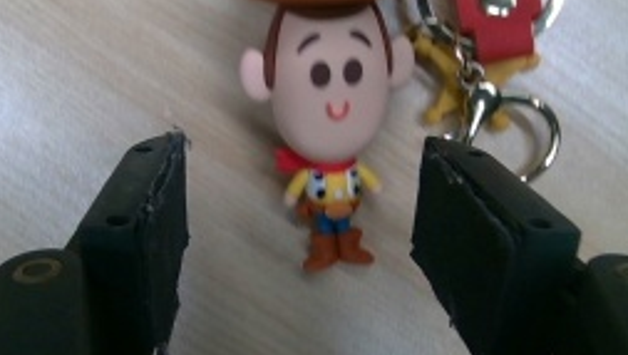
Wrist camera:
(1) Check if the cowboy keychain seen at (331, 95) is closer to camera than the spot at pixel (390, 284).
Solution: Yep
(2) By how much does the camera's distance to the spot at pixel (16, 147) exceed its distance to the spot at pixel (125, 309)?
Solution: 0.05 m
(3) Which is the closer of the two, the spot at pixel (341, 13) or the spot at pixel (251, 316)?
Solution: The spot at pixel (341, 13)
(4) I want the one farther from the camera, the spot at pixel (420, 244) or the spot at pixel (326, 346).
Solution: The spot at pixel (326, 346)
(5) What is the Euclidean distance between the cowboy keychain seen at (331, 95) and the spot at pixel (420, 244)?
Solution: 0.03 m
